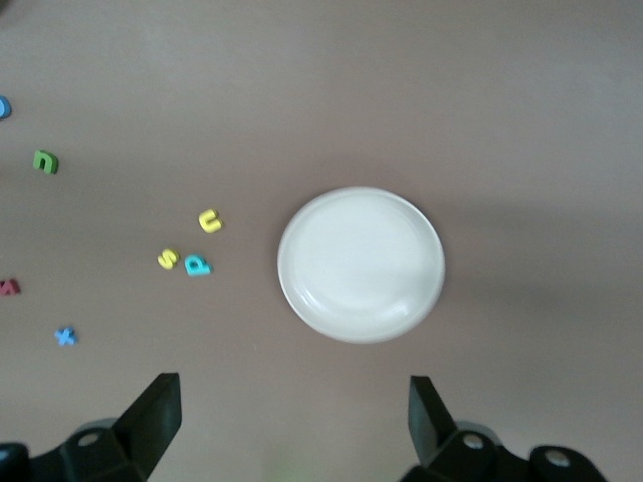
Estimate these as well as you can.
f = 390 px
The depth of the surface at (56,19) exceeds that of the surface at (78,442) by 33.3 centimeters.
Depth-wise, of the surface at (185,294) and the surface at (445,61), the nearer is the surface at (445,61).
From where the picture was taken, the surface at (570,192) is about 44.4 centimeters away.
